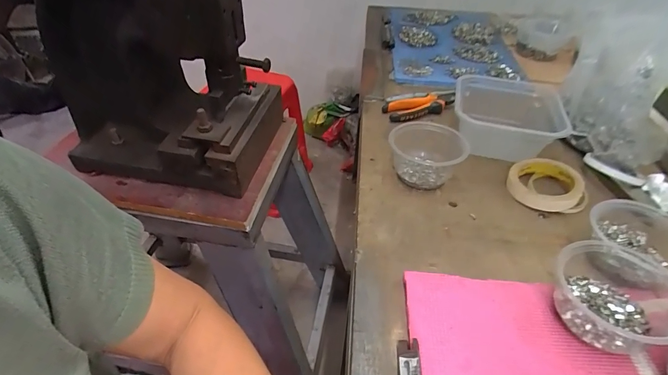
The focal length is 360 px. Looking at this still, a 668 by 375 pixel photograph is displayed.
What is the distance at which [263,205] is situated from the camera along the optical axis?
0.632 m

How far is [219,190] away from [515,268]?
1.433ft

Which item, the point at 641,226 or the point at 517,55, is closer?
the point at 641,226

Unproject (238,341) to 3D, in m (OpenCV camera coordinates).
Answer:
(-0.092, 0.148, 0.344)

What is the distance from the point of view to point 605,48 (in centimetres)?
59.5

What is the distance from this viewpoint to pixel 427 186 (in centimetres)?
53.7

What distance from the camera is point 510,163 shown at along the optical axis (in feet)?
1.948

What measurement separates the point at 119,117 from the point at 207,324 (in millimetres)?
407

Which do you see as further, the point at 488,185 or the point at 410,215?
the point at 488,185

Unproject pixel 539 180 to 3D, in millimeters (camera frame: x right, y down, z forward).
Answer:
(329, -12, 572)

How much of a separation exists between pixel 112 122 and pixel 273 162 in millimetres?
265

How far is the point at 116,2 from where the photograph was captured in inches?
17.70

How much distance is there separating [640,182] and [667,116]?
0.284 metres

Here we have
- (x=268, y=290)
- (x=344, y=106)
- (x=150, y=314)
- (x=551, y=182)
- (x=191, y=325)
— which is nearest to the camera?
(x=150, y=314)

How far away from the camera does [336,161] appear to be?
1.691 metres

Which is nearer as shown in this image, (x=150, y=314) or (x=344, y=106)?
(x=150, y=314)

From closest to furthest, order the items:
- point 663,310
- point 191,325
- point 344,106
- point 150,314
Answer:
point 150,314 < point 191,325 < point 663,310 < point 344,106

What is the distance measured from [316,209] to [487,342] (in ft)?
1.991

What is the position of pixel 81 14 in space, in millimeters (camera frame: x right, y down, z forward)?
(-340, -233, 481)

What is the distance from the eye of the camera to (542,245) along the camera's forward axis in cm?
47.7

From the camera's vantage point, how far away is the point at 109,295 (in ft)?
0.848

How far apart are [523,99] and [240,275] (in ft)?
1.969

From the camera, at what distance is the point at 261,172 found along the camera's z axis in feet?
2.026
